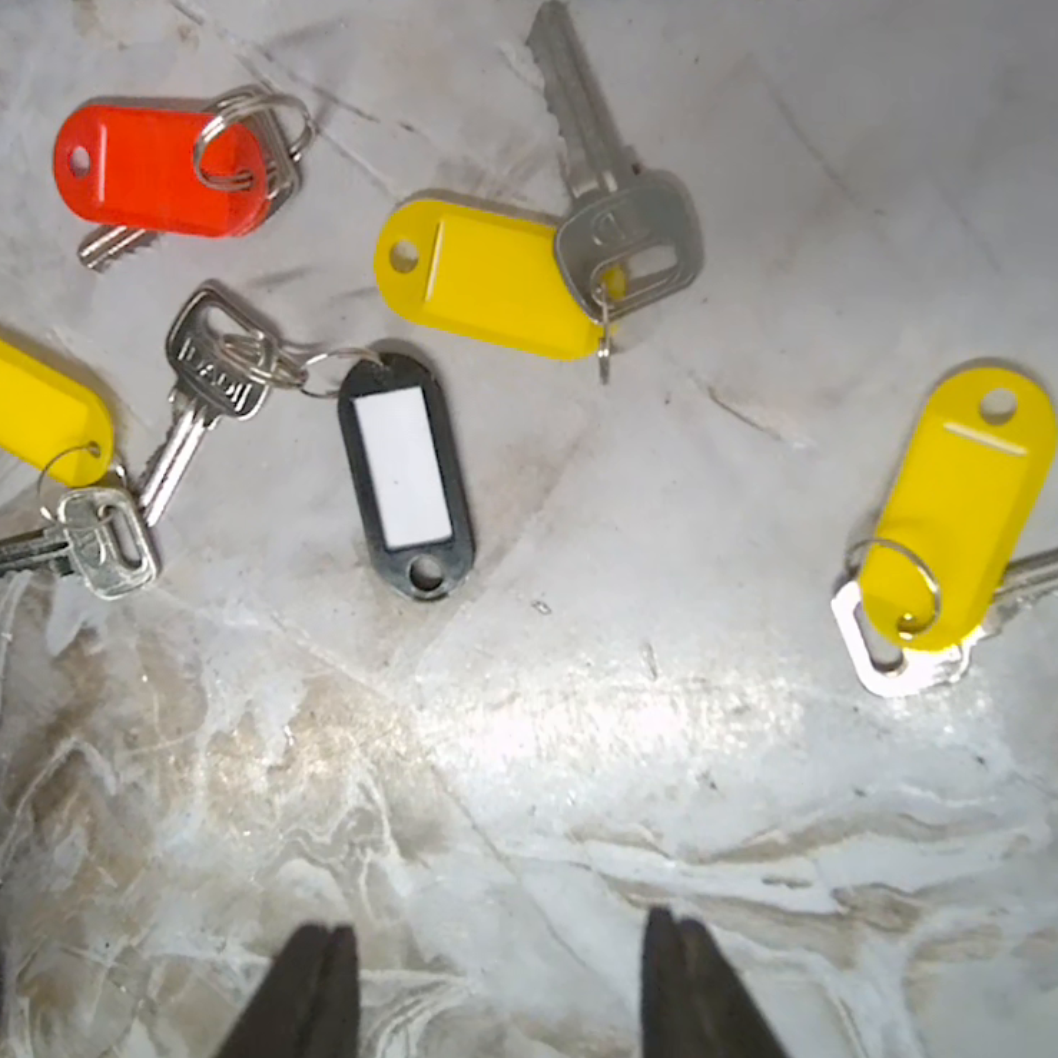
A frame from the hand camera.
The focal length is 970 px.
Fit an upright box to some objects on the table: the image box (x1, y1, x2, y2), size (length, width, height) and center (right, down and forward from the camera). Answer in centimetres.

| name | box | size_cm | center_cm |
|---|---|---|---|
| red key tag | [53, 103, 271, 238] | [4.8, 2.2, 1.6] | [-7.6, -6.7, 18.1] |

